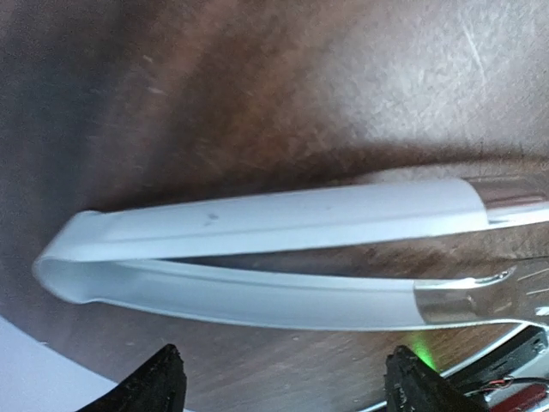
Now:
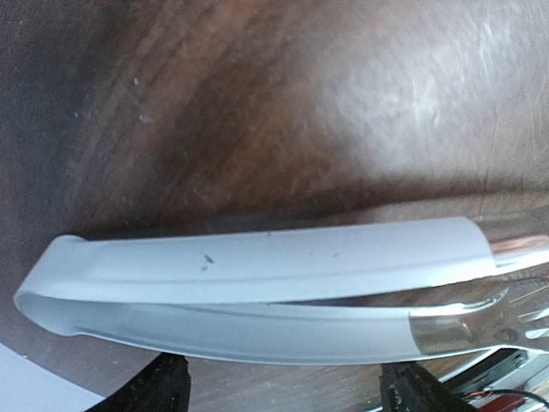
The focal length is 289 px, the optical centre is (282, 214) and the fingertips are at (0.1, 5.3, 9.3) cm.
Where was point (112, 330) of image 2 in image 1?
[126, 297]
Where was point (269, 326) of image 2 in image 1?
[277, 294]
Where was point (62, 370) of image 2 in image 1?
[79, 356]
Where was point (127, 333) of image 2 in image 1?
[140, 300]
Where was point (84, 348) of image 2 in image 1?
[100, 329]
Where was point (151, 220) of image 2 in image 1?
[162, 186]
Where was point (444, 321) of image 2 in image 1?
[451, 294]
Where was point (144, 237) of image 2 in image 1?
[155, 205]
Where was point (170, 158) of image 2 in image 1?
[178, 125]
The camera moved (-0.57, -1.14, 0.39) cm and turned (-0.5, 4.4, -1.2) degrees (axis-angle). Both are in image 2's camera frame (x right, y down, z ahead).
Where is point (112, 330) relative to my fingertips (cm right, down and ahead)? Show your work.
Same point in image 1: (126, 297)
Lens distortion: too large to triangulate
Depth ≈ 8.1 cm
Right of the camera ≈ -5.7 cm
Down from the camera ≈ 3.9 cm
Offset = (right, down, depth) - fingertips = (-5.7, 3.9, 8.1) - (0.1, 5.3, 9.3) = (-5.8, -1.4, -1.2) cm
Would the fingertips close on that exact spot? no
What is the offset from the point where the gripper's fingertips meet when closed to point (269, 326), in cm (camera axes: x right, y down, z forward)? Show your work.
Same point in image 1: (277, 294)
Lens distortion: too large to triangulate
Depth ≈ 9.4 cm
Right of the camera ≈ -0.4 cm
Down from the camera ≈ 3.8 cm
Offset = (right, down, depth) - fingertips = (-0.4, 3.8, 9.4) - (0.1, 5.3, 9.3) = (-0.5, -1.5, 0.1) cm
Would the fingertips close on that exact spot? maybe
